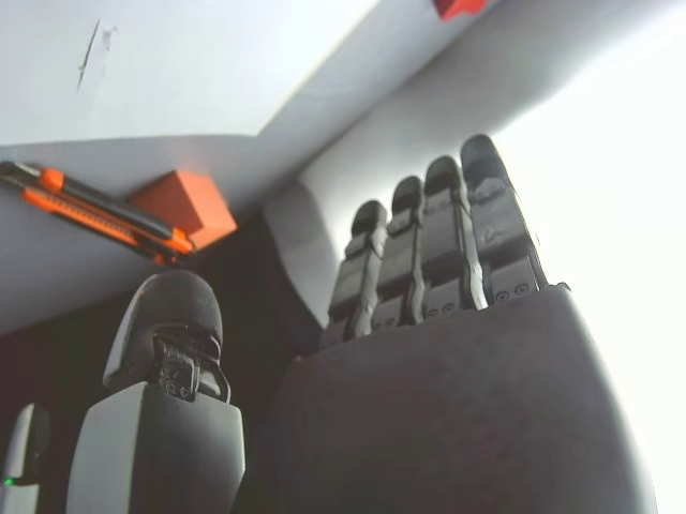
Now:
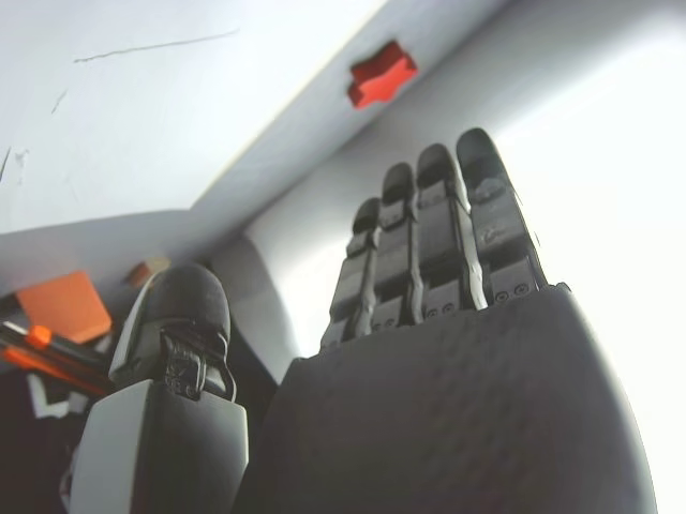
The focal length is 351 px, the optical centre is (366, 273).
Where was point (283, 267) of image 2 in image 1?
[338, 213]
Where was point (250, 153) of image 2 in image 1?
[323, 72]
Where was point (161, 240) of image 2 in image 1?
[223, 174]
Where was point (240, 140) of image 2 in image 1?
[317, 52]
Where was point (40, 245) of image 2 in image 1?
[113, 162]
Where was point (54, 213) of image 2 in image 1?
[130, 121]
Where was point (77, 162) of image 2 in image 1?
[160, 55]
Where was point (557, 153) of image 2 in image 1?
[664, 83]
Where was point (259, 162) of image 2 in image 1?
[329, 86]
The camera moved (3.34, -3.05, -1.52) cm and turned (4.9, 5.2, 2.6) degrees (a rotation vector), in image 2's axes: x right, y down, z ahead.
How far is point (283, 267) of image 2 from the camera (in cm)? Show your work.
Match in image 1: (338, 213)
Lens distortion: small
Corrected for the turn = (338, 213) rotated by (-4.9, -5.2, -2.6) degrees = (304, 245)
Parallax in y = 245 − 267 = -22 px
Pixels from centre = 245 − 273 = -28 px
Depth = (focal length × move down − pixels from centre × move ahead) / parallax = (351 × (-3.05) − (-28) × (-1.52)) / (-22) = (-1070.55 − 42.56) / (-22) = -1113.11 / (-22) = 50.6 cm
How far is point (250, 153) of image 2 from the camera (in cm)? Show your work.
Match in image 1: (323, 72)
Lens distortion: small
Corrected for the turn = (323, 72) rotated by (-4.9, -5.2, -2.6) degrees = (285, 110)
Parallax in y = 110 − 153 = -43 px
Pixels from centre = 110 − 273 = -163 px
Depth = (focal length × move down − pixels from centre × move ahead) / parallax = (351 × (-3.05) − (-163) × (-1.52)) / (-43) = (-1070.55 − 247.76) / (-43) = -1318.31 / (-43) = 30.7 cm
